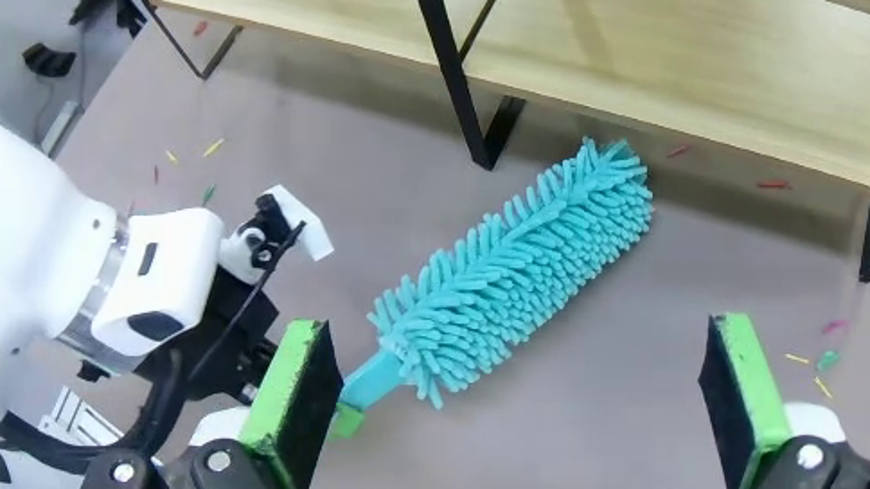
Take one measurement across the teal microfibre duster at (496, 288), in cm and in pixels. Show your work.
Actual span ≈ 9.6 cm
Edges: (459, 240), (531, 333)
Span in pixels = sqrt((531 - 459)^2 + (333 - 240)^2) = 118 px
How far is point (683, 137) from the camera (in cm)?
47.7
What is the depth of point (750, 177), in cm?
62.1
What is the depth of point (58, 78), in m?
2.09
